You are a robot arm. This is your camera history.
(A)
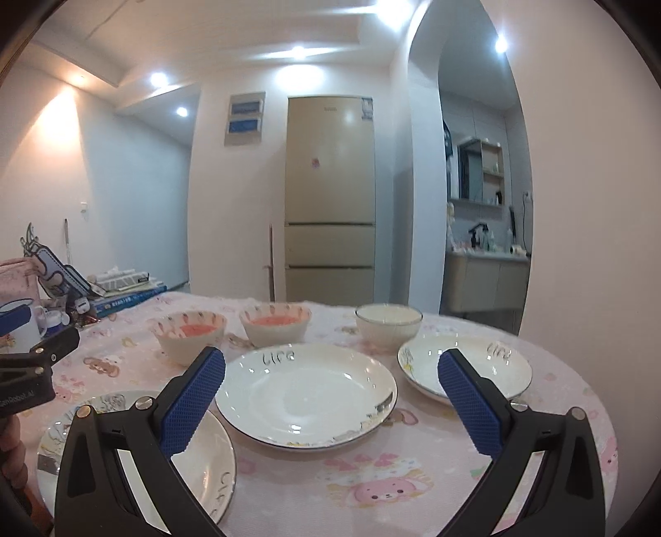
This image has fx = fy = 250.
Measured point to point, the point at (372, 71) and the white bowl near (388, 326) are 2294 mm apart.
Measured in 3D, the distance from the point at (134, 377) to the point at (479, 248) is 2290 mm.
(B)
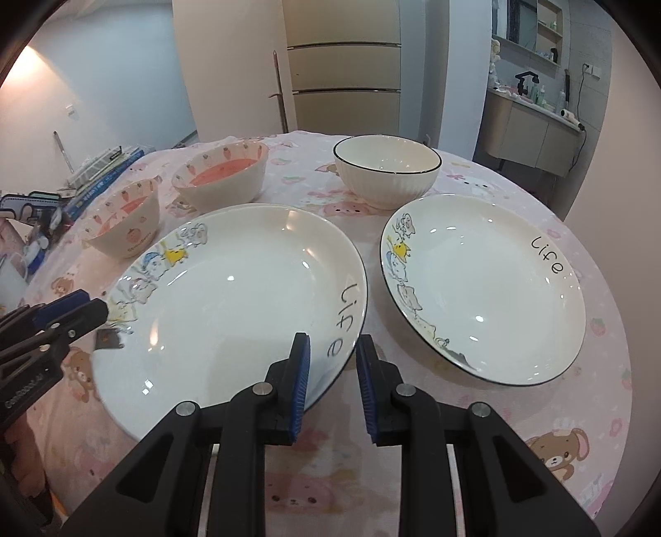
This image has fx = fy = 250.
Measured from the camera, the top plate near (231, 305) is 186 mm away.
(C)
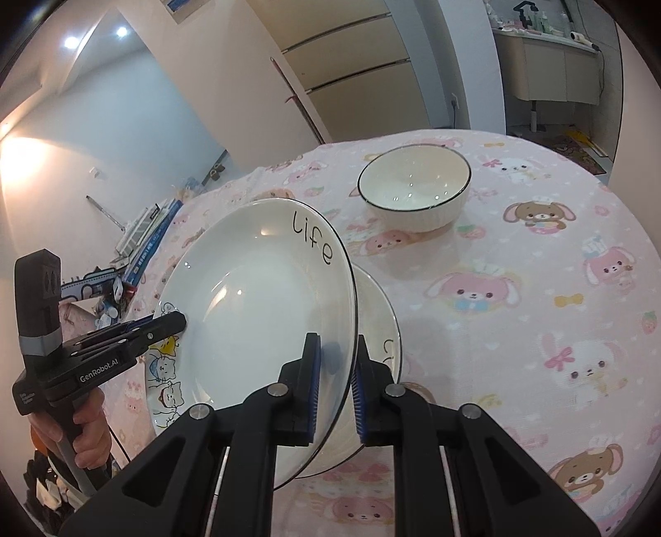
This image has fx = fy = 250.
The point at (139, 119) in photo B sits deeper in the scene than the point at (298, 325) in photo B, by 1727 mm.
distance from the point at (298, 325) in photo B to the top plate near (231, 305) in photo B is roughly 59 mm
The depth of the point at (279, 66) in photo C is 1028 mm.
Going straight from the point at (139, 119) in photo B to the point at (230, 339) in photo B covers 3306 mm.
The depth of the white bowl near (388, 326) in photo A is 373 mm.
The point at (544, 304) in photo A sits 468 mm from the camera.
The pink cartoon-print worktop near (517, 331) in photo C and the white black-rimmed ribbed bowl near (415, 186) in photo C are 187 mm apart.
